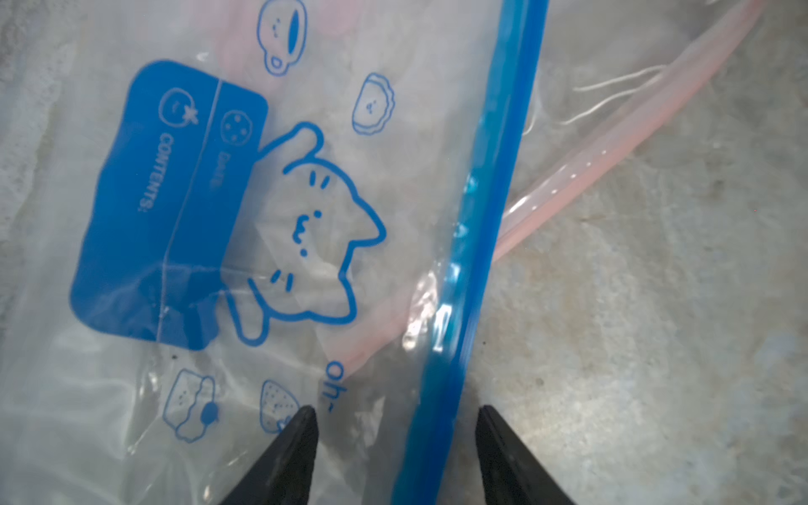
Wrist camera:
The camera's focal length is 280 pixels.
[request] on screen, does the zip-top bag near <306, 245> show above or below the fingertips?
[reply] above
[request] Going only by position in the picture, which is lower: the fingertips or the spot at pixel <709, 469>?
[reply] the spot at pixel <709, 469>
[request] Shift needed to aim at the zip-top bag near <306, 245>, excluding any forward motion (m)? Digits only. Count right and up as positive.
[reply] (-0.034, 0.045)
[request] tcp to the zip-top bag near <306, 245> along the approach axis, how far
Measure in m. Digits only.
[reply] 0.032
